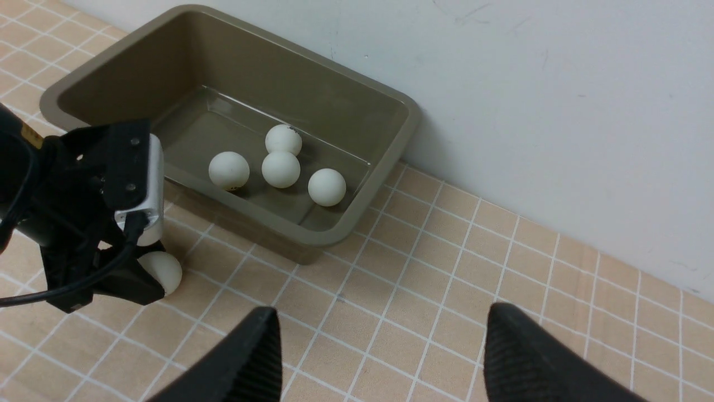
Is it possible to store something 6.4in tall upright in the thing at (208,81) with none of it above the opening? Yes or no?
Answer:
No.
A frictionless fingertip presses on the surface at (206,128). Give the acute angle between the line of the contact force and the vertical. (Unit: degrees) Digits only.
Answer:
1
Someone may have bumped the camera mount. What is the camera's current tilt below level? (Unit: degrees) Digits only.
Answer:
49
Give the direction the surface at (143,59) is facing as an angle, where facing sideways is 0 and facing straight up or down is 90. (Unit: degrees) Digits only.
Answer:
11
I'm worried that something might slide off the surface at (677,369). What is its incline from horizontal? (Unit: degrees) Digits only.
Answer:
0
